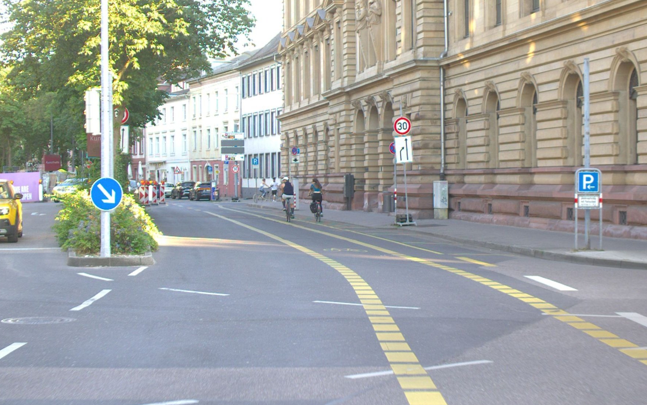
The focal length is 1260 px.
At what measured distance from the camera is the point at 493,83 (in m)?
41.7

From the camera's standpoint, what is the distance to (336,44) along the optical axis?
229ft

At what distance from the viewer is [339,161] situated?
2757 inches

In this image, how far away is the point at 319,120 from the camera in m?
75.0

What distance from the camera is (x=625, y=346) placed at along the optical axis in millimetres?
11849

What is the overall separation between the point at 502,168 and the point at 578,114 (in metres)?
7.06

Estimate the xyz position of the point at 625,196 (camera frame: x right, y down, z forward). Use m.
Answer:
(7.38, -0.14, 30.89)

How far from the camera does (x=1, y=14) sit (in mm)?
35455

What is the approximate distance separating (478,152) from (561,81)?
9.58 meters

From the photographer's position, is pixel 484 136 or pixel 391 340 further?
pixel 484 136

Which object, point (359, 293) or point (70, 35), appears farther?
point (70, 35)

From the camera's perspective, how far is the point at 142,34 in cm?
3513

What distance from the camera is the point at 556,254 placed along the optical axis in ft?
88.4

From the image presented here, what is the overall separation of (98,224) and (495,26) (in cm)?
1927

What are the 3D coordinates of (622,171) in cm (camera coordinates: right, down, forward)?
(744, -76, 3141)

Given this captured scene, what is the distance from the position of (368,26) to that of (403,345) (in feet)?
147

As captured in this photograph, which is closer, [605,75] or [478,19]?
[605,75]

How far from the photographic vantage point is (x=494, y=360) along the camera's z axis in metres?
10.9

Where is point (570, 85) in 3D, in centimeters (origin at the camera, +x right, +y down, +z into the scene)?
(684, -321, 3494)

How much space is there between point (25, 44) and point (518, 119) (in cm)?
1505

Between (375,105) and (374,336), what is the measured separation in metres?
44.4

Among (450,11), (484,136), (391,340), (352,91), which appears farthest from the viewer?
(352,91)

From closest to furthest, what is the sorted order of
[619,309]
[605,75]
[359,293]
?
[619,309] → [359,293] → [605,75]
